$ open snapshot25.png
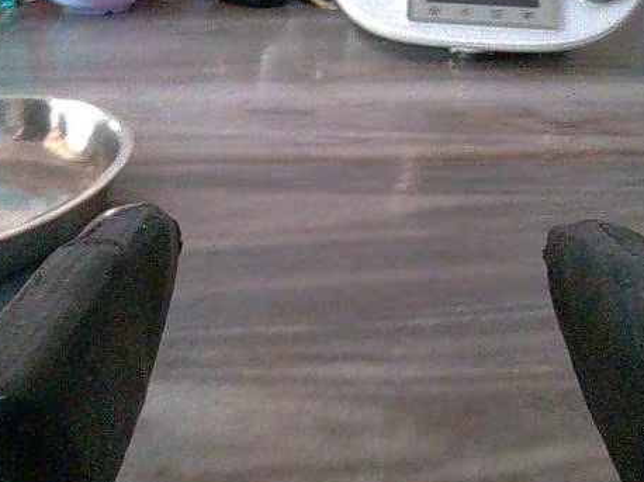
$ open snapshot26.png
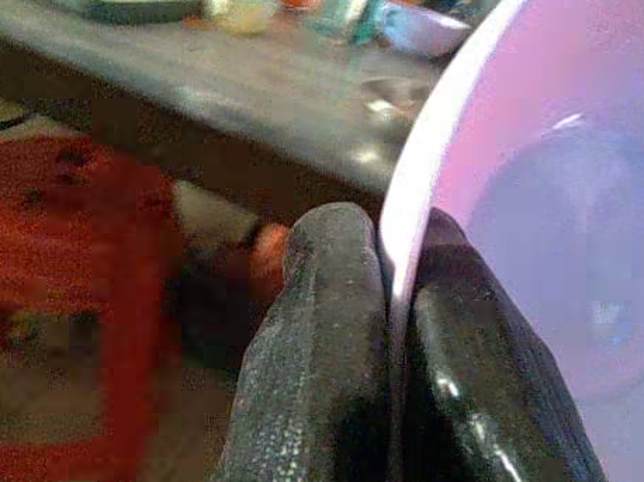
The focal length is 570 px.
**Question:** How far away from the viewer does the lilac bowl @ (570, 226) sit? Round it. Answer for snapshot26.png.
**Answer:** approx. 14 cm

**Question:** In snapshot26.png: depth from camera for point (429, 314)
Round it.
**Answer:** approx. 7 cm

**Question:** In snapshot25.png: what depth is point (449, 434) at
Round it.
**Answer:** approx. 16 cm

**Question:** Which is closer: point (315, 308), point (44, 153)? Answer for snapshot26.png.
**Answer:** point (315, 308)

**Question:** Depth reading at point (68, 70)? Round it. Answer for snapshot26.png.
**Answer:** approx. 46 cm

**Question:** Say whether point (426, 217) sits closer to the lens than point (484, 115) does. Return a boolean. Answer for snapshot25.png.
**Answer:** true

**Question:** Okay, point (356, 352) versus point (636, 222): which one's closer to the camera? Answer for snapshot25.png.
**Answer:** point (356, 352)

